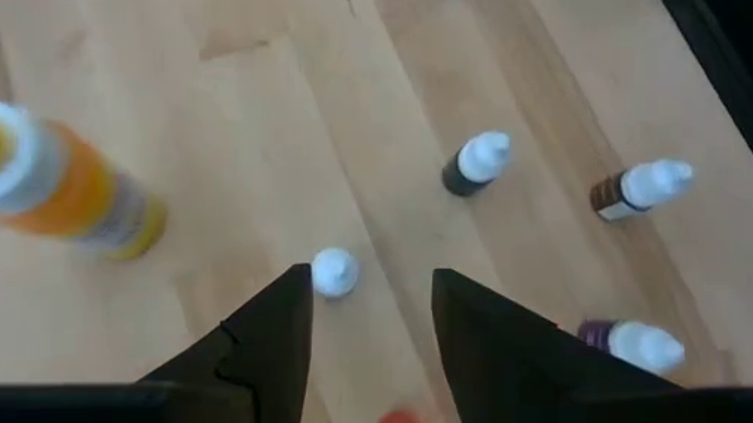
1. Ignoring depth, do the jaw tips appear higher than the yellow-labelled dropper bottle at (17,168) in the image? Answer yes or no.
no
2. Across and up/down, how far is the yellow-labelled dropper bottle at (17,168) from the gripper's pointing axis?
left by 8.8 centimetres, up by 2.3 centimetres
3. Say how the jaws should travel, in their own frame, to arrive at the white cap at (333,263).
left by 0.9 centimetres, down by 2.7 centimetres, forward by 6.4 centimetres
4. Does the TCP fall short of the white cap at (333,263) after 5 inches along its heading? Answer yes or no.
no
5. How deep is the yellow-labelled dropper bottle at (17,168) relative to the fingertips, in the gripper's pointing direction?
~1.8 centimetres
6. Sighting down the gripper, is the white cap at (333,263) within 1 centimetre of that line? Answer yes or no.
no
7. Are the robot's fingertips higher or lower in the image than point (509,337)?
higher
